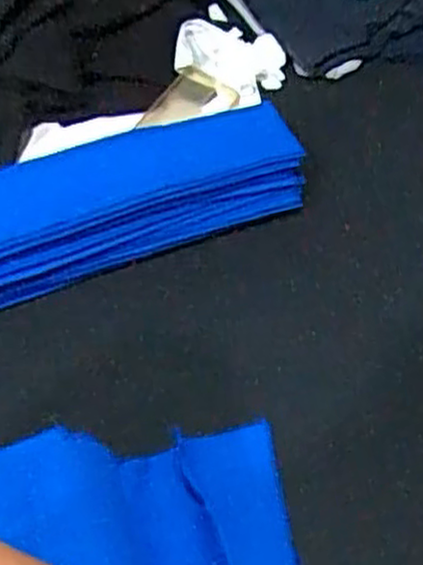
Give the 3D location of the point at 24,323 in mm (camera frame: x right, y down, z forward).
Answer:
(-188, 44, 773)

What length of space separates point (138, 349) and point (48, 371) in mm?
102

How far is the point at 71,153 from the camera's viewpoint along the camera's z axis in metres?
0.772

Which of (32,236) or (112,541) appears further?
(32,236)

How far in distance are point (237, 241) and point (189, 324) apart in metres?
0.103

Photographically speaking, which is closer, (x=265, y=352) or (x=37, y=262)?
(x=37, y=262)

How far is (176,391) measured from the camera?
84.5 centimetres

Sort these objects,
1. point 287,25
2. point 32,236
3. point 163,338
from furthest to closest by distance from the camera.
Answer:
point 287,25
point 163,338
point 32,236

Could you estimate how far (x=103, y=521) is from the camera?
59.4cm

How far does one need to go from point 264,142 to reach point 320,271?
149 millimetres

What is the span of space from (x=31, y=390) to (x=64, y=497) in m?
0.261

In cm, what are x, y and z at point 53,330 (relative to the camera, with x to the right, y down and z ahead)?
(-16.2, 5.1, 78.3)

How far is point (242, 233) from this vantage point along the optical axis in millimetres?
785

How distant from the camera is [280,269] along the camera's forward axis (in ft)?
2.645

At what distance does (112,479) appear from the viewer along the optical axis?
59.2cm

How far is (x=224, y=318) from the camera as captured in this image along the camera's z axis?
800 millimetres

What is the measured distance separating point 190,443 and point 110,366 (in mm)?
216

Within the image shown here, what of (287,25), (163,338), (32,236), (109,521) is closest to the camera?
(109,521)

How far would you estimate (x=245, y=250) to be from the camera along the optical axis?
0.790 m

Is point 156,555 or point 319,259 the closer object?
point 156,555

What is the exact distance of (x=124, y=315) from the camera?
0.785m

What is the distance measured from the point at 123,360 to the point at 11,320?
12.3 cm

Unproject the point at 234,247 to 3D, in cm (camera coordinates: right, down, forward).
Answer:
(2.5, -3.6, 78.6)
